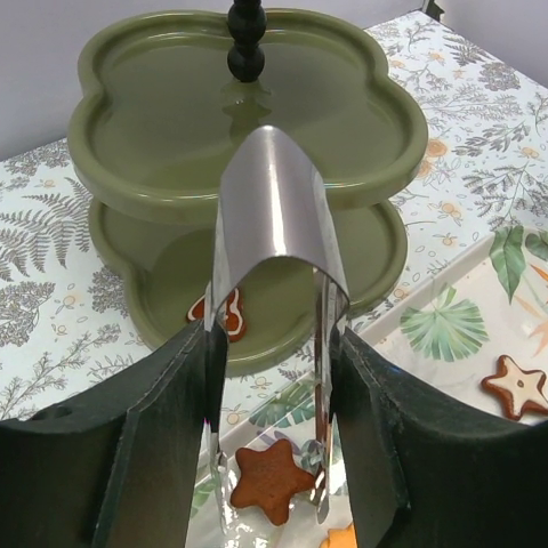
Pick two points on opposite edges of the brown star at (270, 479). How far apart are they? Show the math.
Real size ≈ 4.3 cm
Endpoints: (258, 506), (288, 441)
Size in the image = √((288 - 258)² + (506 - 441)²) = 72 px
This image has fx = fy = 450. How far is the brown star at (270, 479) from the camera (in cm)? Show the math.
Depth = focal length × real size / size in the image = 450 × 4.3 / 72 = 26.9 cm
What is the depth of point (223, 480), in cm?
28.9
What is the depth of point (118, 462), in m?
0.061
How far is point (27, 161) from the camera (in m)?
0.452
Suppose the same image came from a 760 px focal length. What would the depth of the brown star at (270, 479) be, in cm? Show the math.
Depth = focal length × real size / size in the image = 760 × 4.3 / 72 = 45.4 cm
